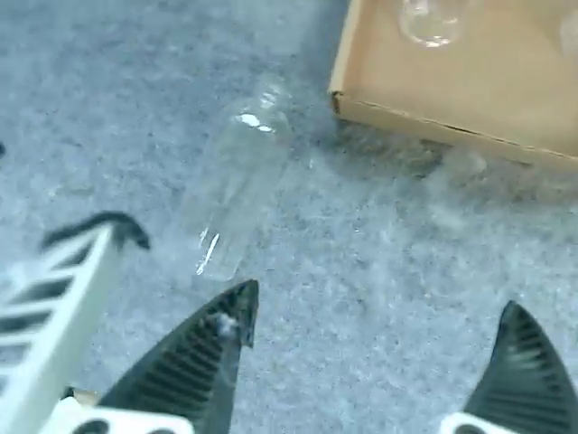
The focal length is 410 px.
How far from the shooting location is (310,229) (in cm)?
23.1

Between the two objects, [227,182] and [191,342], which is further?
[227,182]

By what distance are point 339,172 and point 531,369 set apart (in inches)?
6.11

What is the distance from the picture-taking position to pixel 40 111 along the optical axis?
262mm

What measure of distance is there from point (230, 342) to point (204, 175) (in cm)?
15.8

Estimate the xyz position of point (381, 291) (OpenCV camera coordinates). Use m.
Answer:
(0.045, 0.041, 0.224)

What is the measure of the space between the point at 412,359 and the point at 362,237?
0.233 ft

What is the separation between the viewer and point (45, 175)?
0.260 meters

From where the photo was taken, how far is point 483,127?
215mm

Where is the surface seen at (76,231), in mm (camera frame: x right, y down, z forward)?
(-139, 9, 256)

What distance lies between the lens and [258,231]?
0.776ft

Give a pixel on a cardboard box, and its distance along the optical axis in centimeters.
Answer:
(470,100), 21.6 centimeters

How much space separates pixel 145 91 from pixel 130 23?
4.4 cm

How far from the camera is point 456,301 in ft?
0.714

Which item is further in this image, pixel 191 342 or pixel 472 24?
pixel 472 24

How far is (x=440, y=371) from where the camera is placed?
21.9 centimetres

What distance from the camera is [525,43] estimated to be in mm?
212
